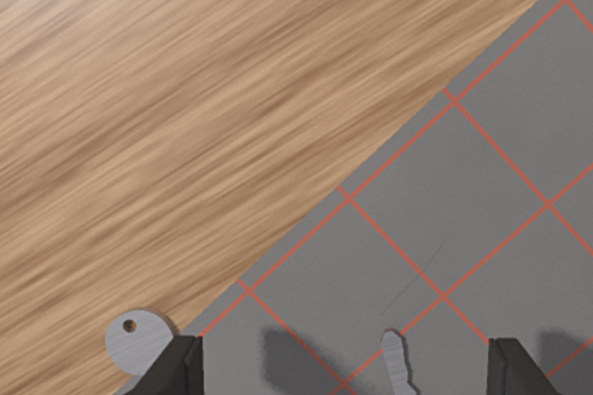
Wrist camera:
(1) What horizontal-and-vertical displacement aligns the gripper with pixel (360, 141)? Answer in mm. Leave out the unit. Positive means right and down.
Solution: (4, -52)
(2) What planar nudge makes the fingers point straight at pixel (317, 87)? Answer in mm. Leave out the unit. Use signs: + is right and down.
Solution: (-8, -66)
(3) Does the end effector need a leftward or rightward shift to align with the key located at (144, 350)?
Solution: left
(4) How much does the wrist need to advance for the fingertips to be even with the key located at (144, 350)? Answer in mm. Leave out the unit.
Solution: 30
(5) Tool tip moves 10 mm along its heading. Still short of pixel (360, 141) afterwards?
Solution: yep
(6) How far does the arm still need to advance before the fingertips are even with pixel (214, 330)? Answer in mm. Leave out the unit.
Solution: 33
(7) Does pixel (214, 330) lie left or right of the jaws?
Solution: left
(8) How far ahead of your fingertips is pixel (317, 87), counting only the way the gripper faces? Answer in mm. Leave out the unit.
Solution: 32
